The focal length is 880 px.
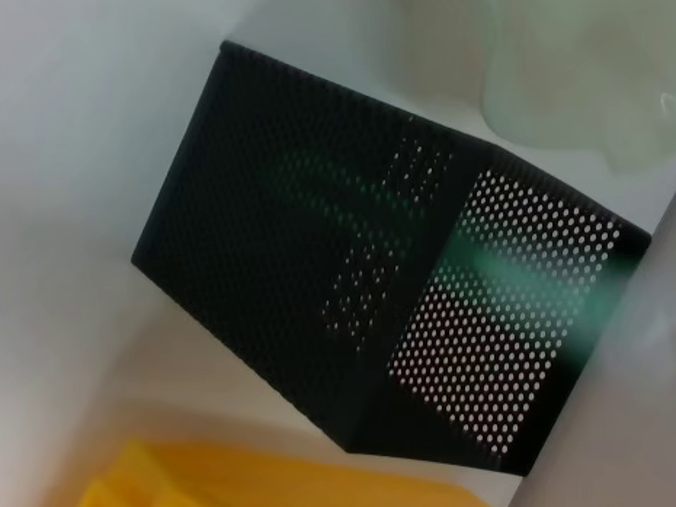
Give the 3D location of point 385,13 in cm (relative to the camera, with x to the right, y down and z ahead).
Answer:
(1.5, -7.7, 28.5)

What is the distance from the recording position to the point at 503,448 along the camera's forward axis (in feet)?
0.768

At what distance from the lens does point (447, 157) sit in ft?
0.602

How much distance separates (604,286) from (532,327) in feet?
0.073

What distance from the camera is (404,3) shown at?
0.289m

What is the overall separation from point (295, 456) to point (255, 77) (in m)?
0.157

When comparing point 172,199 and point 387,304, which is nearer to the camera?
point 387,304

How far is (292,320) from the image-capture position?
0.206m

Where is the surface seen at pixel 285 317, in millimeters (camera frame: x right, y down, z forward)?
(-12, 15, 208)

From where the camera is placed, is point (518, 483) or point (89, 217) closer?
point (89, 217)

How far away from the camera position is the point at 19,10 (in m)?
0.218

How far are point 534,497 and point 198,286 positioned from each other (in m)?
0.285

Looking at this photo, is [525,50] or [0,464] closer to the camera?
[0,464]

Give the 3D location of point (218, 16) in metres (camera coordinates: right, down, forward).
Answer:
(-0.033, -0.066, 0.251)

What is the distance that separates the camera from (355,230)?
199 mm

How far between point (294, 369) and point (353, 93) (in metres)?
0.067

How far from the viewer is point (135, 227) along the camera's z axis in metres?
0.259

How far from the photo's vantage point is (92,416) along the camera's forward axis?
0.897 feet

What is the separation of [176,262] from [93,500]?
69 mm

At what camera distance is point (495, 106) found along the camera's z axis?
268 millimetres

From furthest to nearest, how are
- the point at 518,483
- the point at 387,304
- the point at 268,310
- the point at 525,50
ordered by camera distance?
the point at 518,483, the point at 525,50, the point at 268,310, the point at 387,304

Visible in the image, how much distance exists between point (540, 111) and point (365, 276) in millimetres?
125

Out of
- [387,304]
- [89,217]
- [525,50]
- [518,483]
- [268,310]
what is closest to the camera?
[387,304]
